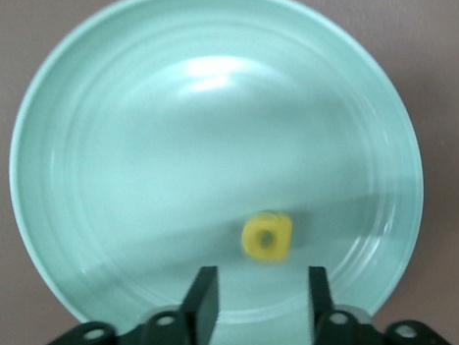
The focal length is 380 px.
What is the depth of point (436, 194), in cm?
20.6
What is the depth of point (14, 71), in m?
0.193
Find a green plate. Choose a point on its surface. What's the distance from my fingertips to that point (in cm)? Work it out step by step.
Where the fingertips would meet: at (261, 287), depth ≈ 16.4 cm
Green plate: at (115, 149), depth ≈ 19.1 cm
Ahead = object depth − fingertip depth = 19.1 − 16.4 = 2.7 cm
Right of the fingertips ≈ -7.5 cm
Down from the fingertips ≈ -5.9 cm
Distance = √(ahead² + right² + down²) = √(2.7² + (-7.5)² + (-5.9)²) = 9.9 cm
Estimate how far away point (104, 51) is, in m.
0.172
